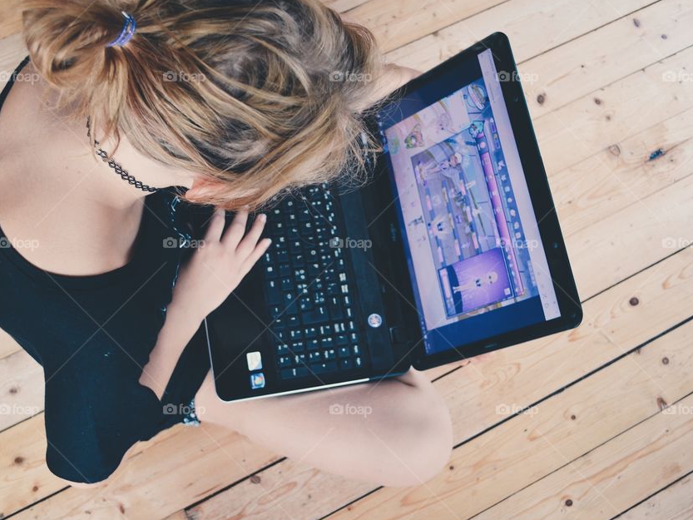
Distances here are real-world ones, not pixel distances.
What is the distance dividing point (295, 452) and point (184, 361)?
0.92 feet

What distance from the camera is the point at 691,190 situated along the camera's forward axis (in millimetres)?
1311

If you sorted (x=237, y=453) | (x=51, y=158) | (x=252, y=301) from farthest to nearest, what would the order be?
(x=237, y=453) > (x=252, y=301) > (x=51, y=158)

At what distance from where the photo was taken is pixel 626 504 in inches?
48.9

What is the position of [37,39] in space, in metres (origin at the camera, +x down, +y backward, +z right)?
(-0.23, -0.55, -0.33)

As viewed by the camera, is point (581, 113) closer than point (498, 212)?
No

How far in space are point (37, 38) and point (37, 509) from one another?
1.06 m

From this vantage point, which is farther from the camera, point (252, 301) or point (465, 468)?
point (465, 468)

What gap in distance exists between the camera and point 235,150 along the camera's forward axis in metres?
0.60

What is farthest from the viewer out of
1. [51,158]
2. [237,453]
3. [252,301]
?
[237,453]

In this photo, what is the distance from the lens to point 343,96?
657mm

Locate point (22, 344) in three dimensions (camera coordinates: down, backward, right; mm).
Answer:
(137, -843, -529)

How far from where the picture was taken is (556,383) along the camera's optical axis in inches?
49.4

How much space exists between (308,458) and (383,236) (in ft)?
1.49

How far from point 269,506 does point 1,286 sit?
769mm

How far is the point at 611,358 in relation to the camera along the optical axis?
1262 millimetres

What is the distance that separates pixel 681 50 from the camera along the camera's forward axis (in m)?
1.34

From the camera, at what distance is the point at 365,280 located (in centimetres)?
87

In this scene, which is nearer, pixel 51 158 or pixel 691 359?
pixel 51 158

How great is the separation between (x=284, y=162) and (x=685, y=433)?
1.21m

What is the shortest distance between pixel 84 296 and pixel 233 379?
0.27 m

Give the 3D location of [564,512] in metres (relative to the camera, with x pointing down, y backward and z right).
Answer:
(0.59, -1.24, 0.51)

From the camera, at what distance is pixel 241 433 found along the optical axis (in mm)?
1039
